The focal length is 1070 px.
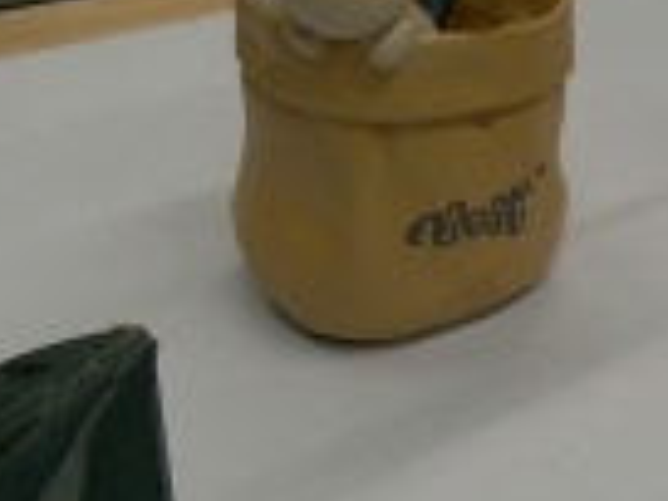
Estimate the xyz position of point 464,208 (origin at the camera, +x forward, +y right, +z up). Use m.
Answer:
(0.247, 0.030, 0.010)

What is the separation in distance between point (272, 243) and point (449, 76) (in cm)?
6.1

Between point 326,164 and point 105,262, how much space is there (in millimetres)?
88

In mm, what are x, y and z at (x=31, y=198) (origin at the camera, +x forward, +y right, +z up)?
(334, -84, 14)

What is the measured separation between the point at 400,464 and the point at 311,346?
1.86 inches

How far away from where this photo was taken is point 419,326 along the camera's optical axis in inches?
10.21

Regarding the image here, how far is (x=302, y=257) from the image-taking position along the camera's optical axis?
0.255 metres

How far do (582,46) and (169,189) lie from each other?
0.184 m

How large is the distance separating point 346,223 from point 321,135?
0.021 metres

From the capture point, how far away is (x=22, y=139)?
1.202 ft

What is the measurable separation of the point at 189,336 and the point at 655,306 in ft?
0.392

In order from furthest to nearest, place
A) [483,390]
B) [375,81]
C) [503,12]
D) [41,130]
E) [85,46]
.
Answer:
[85,46], [41,130], [503,12], [483,390], [375,81]

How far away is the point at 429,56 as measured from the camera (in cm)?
22.7

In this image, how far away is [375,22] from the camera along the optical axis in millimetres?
217

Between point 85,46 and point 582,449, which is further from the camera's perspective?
point 85,46

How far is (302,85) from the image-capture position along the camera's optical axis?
23.5 cm

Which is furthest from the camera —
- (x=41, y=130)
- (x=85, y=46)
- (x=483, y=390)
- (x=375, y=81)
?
(x=85, y=46)

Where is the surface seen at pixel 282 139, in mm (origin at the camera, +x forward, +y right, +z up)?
(248, -10, 25)

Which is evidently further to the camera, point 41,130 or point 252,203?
point 41,130

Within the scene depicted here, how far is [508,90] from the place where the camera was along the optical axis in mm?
239

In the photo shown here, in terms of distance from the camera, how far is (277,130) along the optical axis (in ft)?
0.816

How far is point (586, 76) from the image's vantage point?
400 millimetres

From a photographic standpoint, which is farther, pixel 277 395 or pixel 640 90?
pixel 640 90
